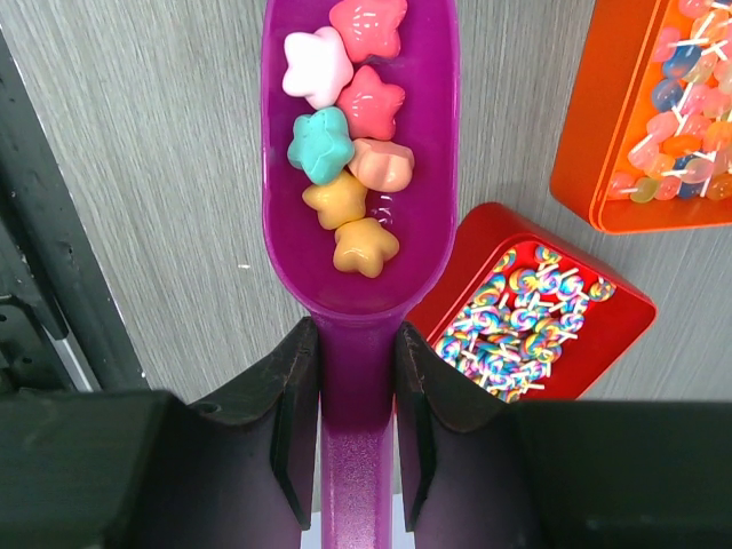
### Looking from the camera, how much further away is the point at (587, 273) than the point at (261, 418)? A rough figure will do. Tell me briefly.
The point at (587, 273) is 34 centimeters farther back.

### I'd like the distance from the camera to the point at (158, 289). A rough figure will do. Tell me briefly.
Roughly 33 centimeters.

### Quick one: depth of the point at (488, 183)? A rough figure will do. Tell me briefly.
Close to 34 centimeters.

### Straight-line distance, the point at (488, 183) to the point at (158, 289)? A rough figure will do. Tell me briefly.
About 26 centimeters.

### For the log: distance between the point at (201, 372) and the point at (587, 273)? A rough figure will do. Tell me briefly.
My estimate is 35 centimeters.

